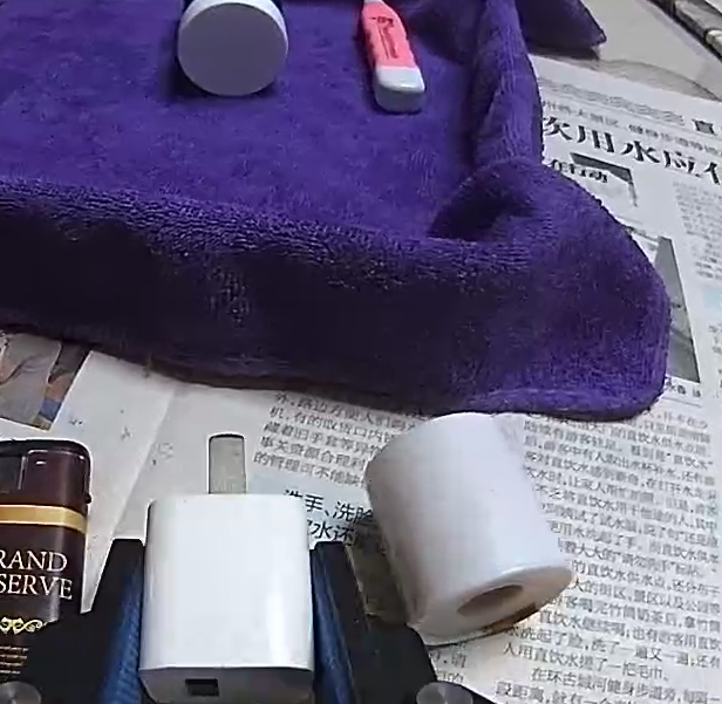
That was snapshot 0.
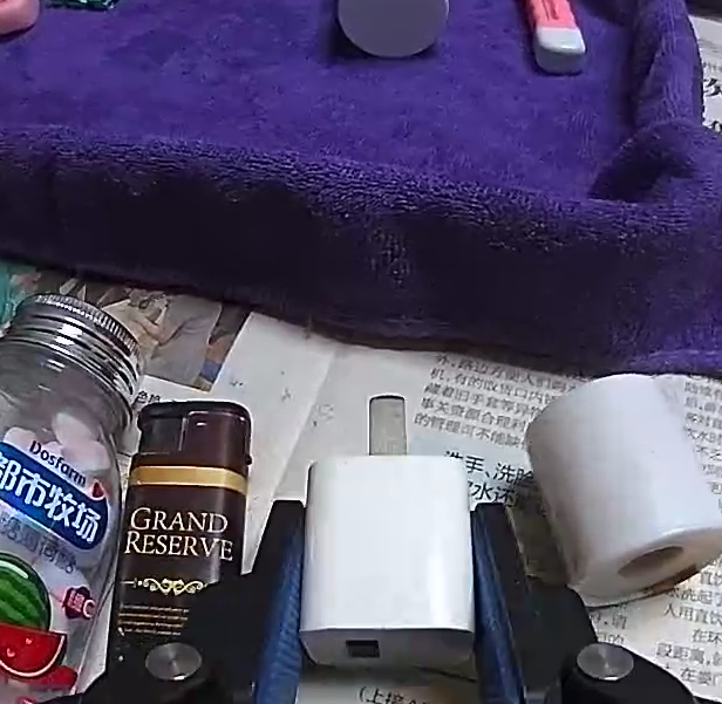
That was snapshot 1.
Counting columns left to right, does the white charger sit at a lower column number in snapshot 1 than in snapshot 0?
no
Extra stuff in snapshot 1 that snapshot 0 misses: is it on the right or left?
left
